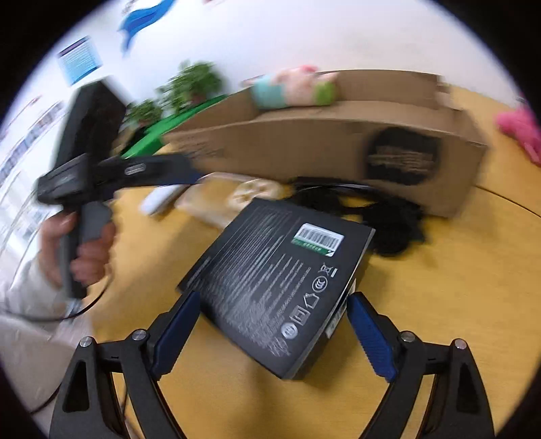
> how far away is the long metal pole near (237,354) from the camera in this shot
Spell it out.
not found
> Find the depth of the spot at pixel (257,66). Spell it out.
eight hundred ninety-eight millimetres
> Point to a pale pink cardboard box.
no pale pink cardboard box in this image
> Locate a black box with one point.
(281,280)
